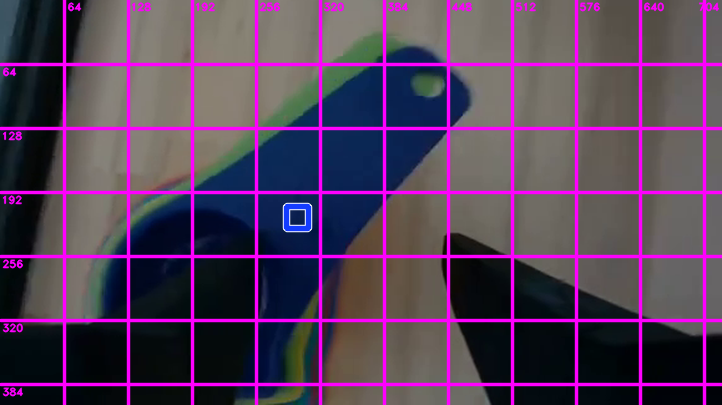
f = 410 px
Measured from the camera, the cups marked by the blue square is 10 centimetres away.
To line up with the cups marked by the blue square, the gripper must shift left.
